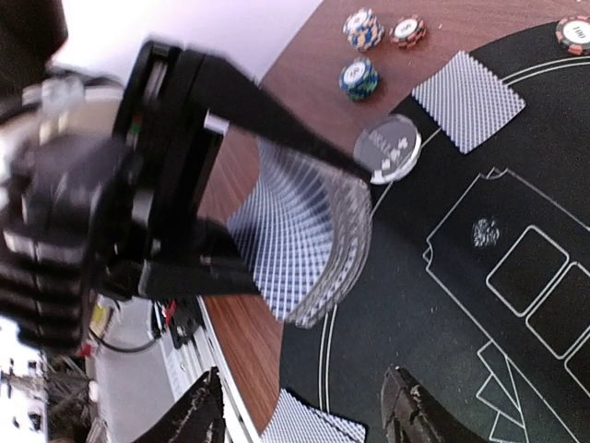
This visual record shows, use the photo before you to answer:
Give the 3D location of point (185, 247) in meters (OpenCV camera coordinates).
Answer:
(-0.052, 0.013, 0.136)

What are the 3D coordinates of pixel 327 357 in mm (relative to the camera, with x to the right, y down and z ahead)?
(22, 106, 223)

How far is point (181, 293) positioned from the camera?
123 mm

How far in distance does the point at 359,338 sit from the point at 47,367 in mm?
3617

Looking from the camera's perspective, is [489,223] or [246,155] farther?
[246,155]

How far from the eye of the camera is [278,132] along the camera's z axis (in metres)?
0.11

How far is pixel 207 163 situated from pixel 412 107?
7.15 inches

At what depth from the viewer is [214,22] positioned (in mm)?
448

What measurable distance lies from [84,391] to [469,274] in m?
3.85

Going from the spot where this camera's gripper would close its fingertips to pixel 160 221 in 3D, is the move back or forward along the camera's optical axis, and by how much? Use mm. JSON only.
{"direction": "forward", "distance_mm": 28}

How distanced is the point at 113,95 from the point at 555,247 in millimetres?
239

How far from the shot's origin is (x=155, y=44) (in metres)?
0.09

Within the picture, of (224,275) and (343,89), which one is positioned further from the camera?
(343,89)

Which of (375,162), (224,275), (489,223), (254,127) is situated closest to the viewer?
(254,127)

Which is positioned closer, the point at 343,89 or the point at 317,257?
the point at 317,257

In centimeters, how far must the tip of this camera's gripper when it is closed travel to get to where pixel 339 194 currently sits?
6.5

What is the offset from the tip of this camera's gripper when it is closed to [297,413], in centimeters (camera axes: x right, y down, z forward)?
(-0.3, 10.2, 12.7)

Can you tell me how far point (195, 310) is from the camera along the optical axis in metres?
0.37

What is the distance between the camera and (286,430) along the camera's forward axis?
22.0 cm

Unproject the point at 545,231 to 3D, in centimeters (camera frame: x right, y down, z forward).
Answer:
(14.5, 0.7, 14.5)

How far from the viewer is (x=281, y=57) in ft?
1.50

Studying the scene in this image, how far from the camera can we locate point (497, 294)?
0.509 ft

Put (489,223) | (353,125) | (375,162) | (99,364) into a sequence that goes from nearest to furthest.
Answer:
(489,223)
(375,162)
(353,125)
(99,364)

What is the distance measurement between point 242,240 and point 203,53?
85 mm

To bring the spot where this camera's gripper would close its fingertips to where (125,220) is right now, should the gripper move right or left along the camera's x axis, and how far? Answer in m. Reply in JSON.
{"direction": "left", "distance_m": 0.071}

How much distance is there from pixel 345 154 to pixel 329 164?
11mm

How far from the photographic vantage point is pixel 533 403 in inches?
4.58
